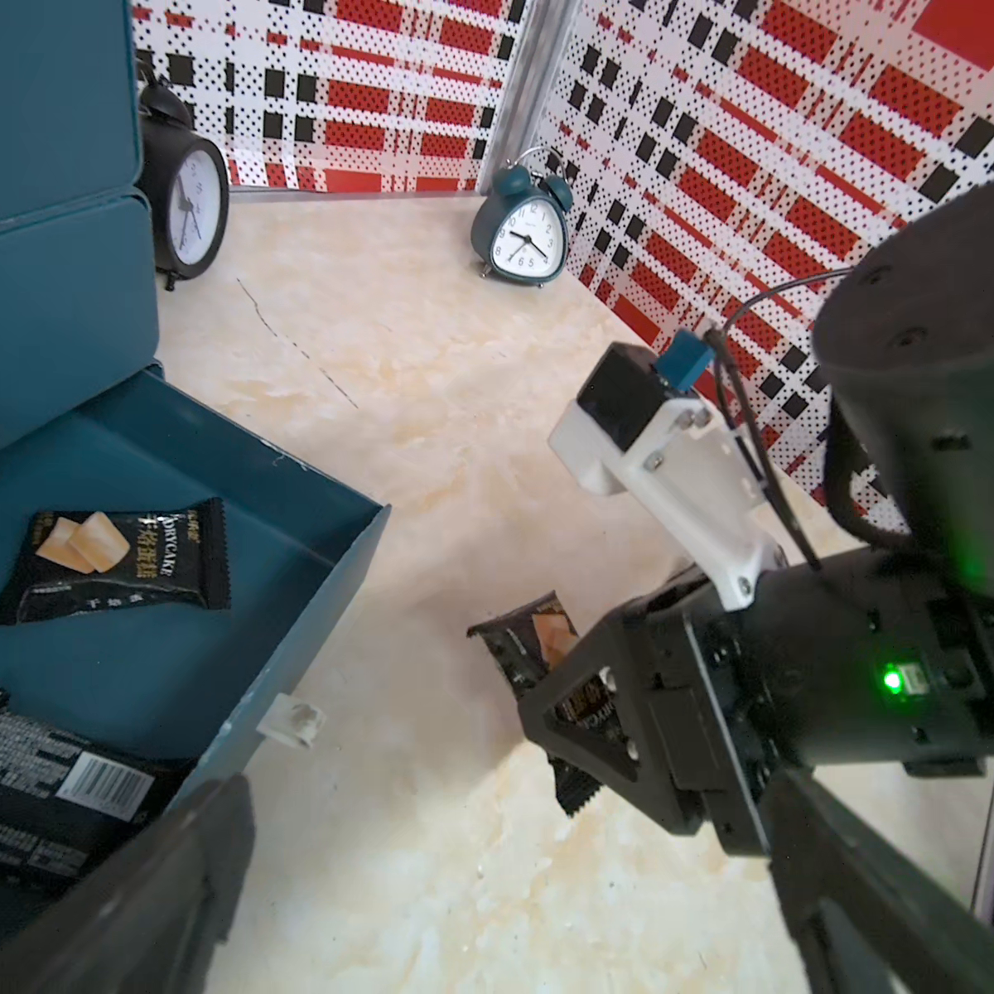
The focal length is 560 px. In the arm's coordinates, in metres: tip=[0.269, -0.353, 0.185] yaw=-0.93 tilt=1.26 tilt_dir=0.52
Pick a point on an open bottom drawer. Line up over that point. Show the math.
Open bottom drawer: at (304, 620)
Spot straight below the gripper: (346, 954)
Error right in the image ≈ -0.043 m
Error up in the image ≈ 0.086 m
Image right, in the arm's axes = (cos(yaw), sin(yaw)) = (cos(-0.93), sin(-0.93)) = (0.598, -0.802)
Image up, in the arm's axes = (-sin(yaw), cos(yaw)) = (0.802, 0.598)
Move = error right * image right + error up * image up = -0.043 * (0.598, -0.802) + 0.086 * (0.802, 0.598) = (0.043, 0.086) m
Target = tip + move = (0.269, -0.353) + (0.043, 0.086) = (0.312, -0.267) m
Length of the move = sqrt(0.043^2 + 0.086^2) = 0.096 m
Lined up before the move (within 0.02 m)? 0.096 >= 0.02, so no
